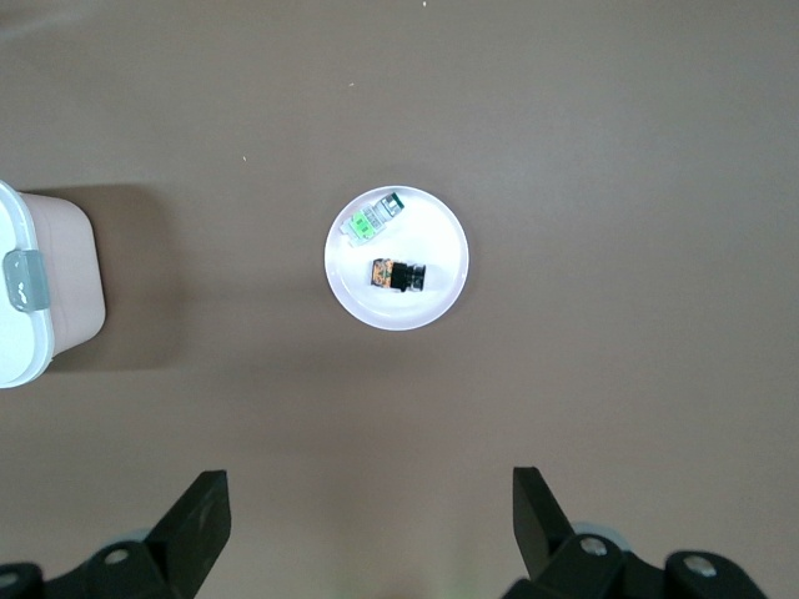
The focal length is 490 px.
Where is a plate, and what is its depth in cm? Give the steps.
Pixel: (426, 236)
Edges: (397, 186), (397, 330)
Size in the image = 330 − 186 = 144 px
Actual size ≈ 18.4 cm
Distance from the camera = focal length × actual size / size in the image = 490 × 18.4 / 144 = 62.6 cm
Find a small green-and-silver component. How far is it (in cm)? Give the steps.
Pixel: (367, 224)
Edges: (349, 235), (401, 200)
Size in the image = √((401 − 349)² + (235 − 200)²) = 63 px
Actual size ≈ 7.8 cm
Distance from the camera = focal length × actual size / size in the image = 490 × 7.8 / 63 = 60.7 cm
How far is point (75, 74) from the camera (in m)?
0.63
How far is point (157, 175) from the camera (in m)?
0.64
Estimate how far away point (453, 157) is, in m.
0.61
